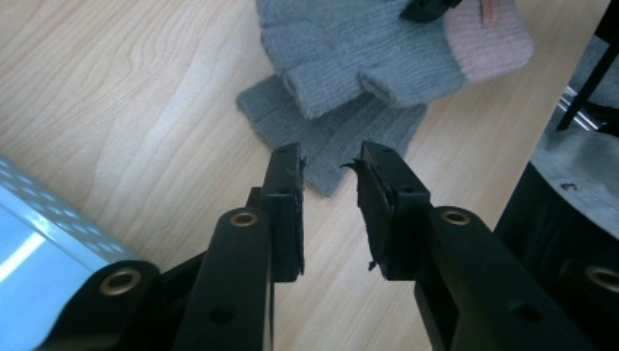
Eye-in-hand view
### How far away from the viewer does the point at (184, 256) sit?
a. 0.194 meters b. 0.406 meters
a.

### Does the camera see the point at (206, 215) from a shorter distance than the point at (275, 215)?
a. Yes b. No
b.

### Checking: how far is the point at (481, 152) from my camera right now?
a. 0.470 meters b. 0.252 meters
b.

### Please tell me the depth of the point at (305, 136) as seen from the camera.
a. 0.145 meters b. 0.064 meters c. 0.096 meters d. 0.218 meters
d.

